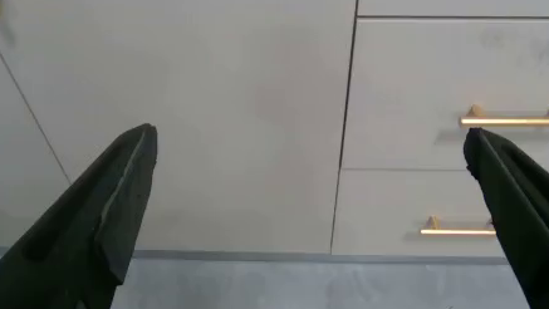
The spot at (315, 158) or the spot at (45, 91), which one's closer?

The spot at (45, 91)

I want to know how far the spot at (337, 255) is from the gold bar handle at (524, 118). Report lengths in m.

0.414 m

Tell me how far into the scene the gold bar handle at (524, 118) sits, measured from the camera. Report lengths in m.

0.521 m

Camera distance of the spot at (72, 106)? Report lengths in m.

0.546 m

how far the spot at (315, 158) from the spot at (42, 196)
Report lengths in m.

0.463 m

